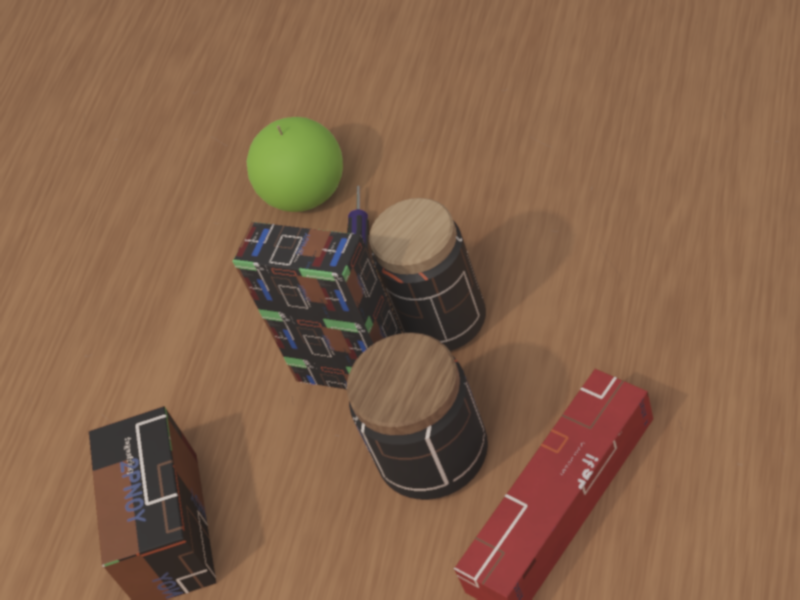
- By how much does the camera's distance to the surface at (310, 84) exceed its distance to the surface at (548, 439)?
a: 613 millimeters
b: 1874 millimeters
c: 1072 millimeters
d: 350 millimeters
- d
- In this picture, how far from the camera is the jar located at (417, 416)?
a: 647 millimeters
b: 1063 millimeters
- b
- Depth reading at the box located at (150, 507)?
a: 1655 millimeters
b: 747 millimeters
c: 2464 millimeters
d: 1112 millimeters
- d
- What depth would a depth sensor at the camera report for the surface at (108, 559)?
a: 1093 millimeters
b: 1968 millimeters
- a
